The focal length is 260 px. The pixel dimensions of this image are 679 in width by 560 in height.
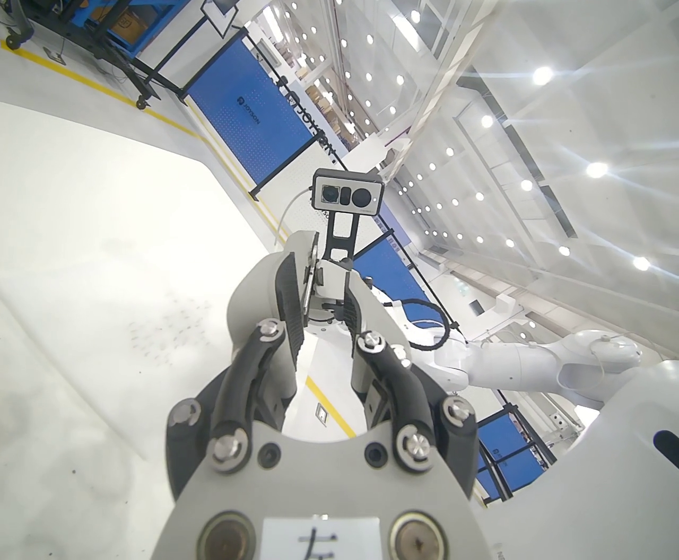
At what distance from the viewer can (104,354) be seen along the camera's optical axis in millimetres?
232

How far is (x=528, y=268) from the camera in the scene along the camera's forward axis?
5746 mm

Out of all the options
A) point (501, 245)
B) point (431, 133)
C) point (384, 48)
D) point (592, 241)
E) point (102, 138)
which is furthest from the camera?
point (501, 245)

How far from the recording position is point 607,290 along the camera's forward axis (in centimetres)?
414.8

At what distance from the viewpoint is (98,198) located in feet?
1.060

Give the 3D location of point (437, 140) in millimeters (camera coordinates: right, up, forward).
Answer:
(2386, 3110, 5505)

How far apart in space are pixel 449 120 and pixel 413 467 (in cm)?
631.4

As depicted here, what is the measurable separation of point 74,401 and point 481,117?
6.012 metres

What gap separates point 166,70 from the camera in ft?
8.189

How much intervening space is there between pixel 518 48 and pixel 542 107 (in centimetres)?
89.2

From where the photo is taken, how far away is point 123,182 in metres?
0.379

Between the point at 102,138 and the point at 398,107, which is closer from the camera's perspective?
the point at 102,138

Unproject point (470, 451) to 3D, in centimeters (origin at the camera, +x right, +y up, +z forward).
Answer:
(3.8, -4.6, 6.5)

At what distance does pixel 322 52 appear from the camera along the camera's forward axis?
19.444 feet

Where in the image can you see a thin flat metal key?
(311,268)

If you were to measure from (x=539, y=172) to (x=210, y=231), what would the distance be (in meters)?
5.679

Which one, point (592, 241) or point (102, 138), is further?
point (592, 241)

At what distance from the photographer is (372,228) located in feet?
10.385
